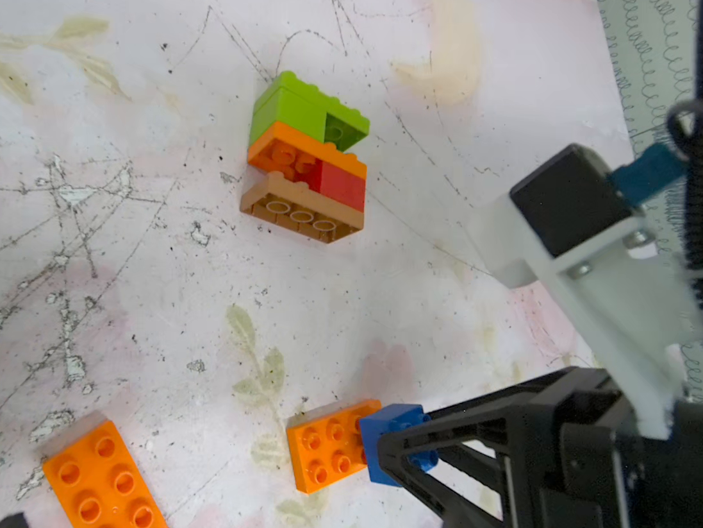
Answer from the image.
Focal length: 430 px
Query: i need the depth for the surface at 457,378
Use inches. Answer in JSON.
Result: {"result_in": 13.1}
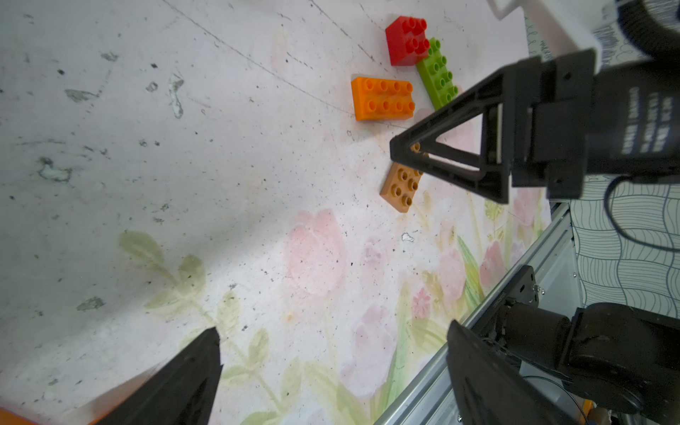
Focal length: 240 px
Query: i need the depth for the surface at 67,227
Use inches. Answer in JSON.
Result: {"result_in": 4.7}
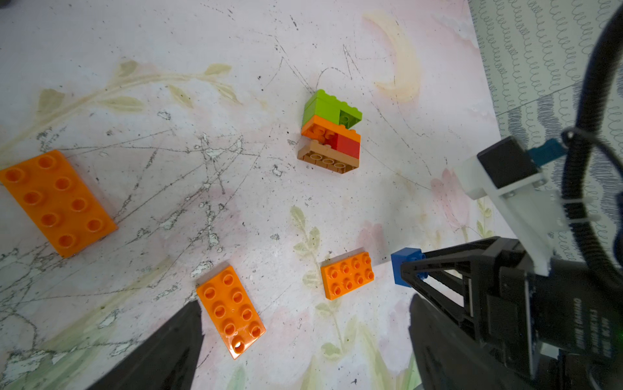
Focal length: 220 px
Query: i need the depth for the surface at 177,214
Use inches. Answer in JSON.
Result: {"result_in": 7.3}
